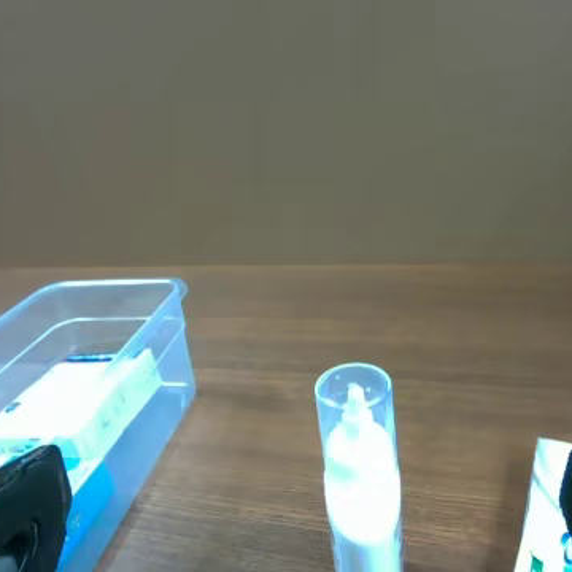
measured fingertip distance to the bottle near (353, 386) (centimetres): 9.9
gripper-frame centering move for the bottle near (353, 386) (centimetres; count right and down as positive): 0.9, 4.4
